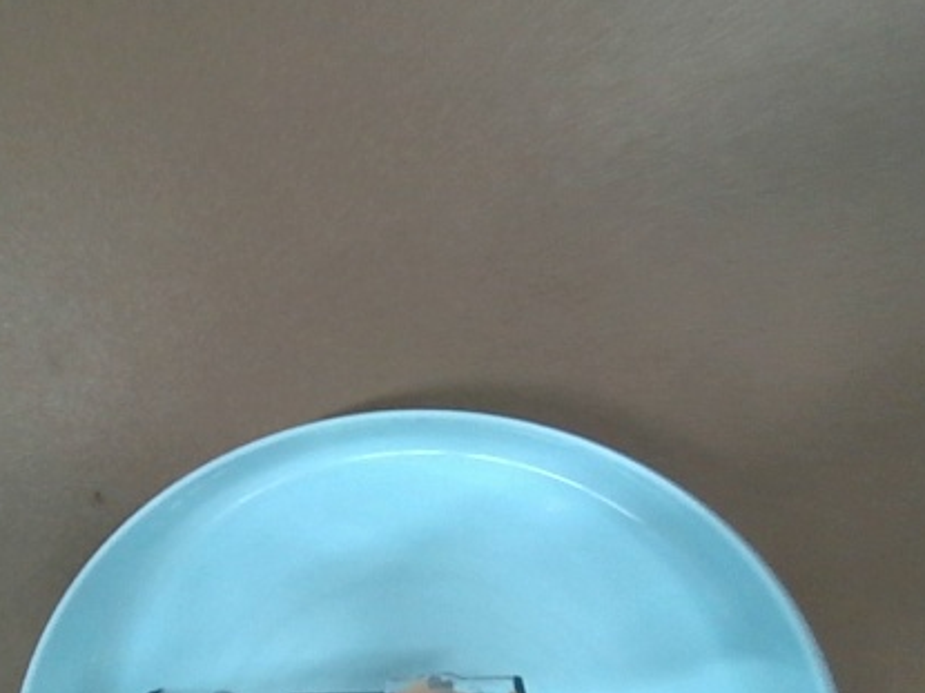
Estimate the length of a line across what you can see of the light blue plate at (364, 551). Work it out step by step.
True size ≈ 16.2 cm
Edge pixels: (60, 605), (815, 644)
Size in pixels = √((815 − 60)² + (644 − 605)²) = 756 px
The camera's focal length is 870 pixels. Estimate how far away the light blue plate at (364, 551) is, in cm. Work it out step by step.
Depth = focal length × true size ÷ size in pixels = 870 × 16.2 ÷ 756 = 18.6 cm
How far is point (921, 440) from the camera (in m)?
0.193
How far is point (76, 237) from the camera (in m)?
0.192
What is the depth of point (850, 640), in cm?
20.1
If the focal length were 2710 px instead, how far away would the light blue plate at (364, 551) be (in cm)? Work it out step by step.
Depth = focal length × true size ÷ size in pixels = 2710 × 16.2 ÷ 756 = 58.1 cm
